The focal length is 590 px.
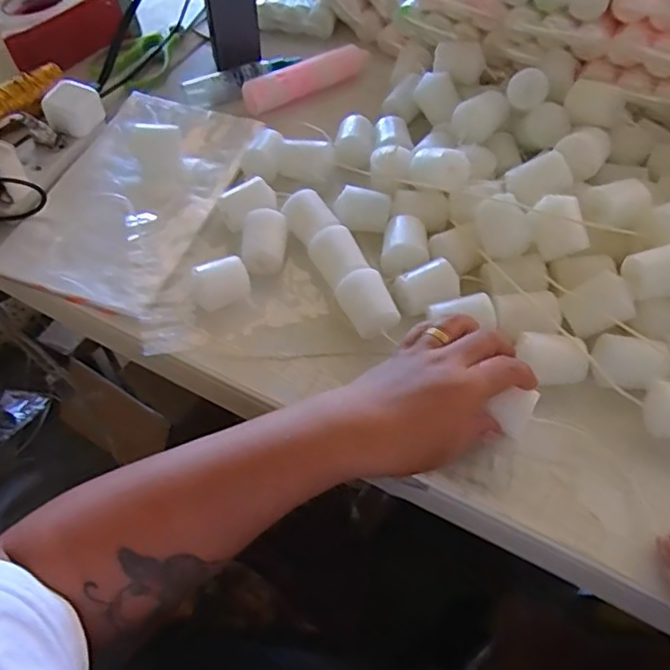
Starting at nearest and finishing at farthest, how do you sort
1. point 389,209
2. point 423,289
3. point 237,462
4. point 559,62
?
point 237,462
point 423,289
point 389,209
point 559,62

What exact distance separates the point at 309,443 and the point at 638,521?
8.38 inches

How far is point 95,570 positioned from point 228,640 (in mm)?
195

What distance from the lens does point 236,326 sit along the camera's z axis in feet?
1.53

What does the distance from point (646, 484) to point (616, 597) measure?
0.07 metres

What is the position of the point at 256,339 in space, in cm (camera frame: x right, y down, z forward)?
(-6.3, 0.4, 46.3)

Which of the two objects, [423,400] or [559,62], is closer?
[423,400]

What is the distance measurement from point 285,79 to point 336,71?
6.0 cm

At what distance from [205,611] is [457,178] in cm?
41.2

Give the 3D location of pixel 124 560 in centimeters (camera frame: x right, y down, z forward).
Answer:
(-11.4, 12.2, 31.6)

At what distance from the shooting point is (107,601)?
31.5cm

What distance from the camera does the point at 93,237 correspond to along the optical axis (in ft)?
1.61

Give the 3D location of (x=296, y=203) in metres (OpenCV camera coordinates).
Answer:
(-0.034, -0.112, 0.495)

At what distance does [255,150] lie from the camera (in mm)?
550

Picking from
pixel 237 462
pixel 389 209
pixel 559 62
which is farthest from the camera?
pixel 559 62

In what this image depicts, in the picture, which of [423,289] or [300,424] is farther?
[423,289]

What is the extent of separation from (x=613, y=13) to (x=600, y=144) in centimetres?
15.9

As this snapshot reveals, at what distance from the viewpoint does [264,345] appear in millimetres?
458

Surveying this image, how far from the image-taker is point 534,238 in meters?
0.46

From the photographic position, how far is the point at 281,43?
2.306 feet

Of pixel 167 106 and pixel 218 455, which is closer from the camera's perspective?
pixel 218 455

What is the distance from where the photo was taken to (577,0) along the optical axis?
557 millimetres

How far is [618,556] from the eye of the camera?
1.196 feet
